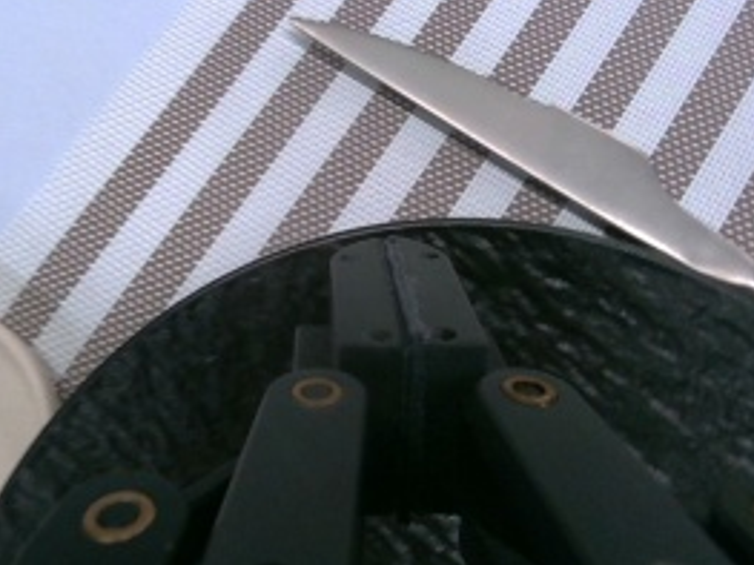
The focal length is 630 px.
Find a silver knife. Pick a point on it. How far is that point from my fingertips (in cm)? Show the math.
Where the fingertips would meet: pixel (375, 291), depth ≈ 11.2 cm
Silver knife: pixel (534, 144), depth ≈ 15.6 cm
Forward = object depth − fingertip depth = 15.6 − 11.2 = 4.4 cm
Right of the fingertips ≈ 4.4 cm
Down from the fingertips ≈ -3.4 cm
Distance = √(forward² + right² + down²) = √(4.4² + 4.4² + (-3.4)²) = 7.1 cm
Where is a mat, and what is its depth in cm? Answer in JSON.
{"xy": [583, 30], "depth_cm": 16.7}
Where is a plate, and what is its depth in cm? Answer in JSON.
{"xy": [726, 385], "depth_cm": 12.2}
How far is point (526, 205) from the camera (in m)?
0.156
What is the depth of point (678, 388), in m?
0.124
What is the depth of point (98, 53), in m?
0.173
